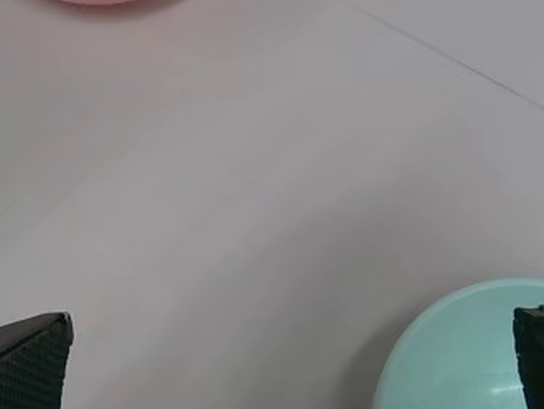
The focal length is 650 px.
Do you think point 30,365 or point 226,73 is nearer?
point 30,365

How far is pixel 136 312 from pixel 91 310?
0.054 feet

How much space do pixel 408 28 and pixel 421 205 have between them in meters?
0.129

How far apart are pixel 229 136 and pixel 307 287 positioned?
0.086 meters

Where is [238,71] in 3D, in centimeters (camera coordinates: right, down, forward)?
(-1.7, -6.7, 33.7)

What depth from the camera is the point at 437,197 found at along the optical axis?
319 mm

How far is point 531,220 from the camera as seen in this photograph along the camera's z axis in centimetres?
32.5

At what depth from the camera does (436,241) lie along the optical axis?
302 mm

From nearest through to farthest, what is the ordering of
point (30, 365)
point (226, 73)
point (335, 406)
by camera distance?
point (30, 365) → point (335, 406) → point (226, 73)

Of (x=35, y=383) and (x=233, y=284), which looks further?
(x=233, y=284)

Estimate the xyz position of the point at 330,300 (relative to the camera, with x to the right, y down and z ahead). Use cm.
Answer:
(2.4, 4.0, 26.5)

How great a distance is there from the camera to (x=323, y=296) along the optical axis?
0.872 feet

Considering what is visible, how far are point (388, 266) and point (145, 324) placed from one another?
0.109 meters

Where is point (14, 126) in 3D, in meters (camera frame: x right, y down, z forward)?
(-0.113, -0.034, 0.283)

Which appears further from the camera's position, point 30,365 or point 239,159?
point 239,159

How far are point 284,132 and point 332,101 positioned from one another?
37 millimetres

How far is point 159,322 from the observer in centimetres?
23.9

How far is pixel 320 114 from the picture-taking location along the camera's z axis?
1.089ft

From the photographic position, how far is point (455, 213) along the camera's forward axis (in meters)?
0.315

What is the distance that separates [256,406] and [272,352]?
0.076ft

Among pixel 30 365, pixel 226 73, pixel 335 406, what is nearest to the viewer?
pixel 30 365

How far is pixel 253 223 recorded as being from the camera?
0.280 metres

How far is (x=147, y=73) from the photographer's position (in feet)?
1.055
